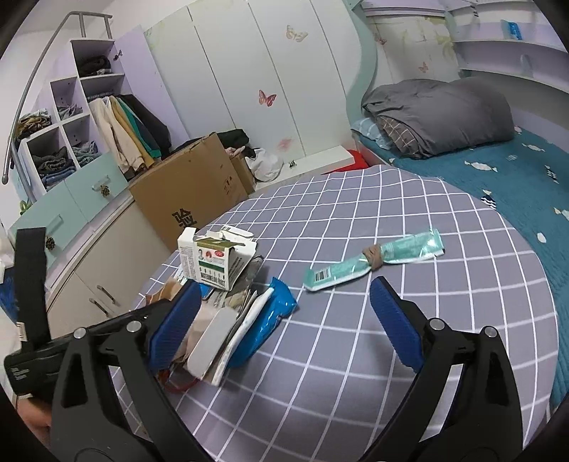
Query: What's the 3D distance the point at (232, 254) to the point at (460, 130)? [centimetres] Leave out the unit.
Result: 111.9
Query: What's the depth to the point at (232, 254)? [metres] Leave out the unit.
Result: 0.209
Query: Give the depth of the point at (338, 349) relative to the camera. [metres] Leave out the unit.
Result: 0.151
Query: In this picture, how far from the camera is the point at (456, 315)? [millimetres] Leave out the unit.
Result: 125
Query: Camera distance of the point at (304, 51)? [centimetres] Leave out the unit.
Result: 113.8
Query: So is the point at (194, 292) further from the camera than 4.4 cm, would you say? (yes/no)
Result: Yes
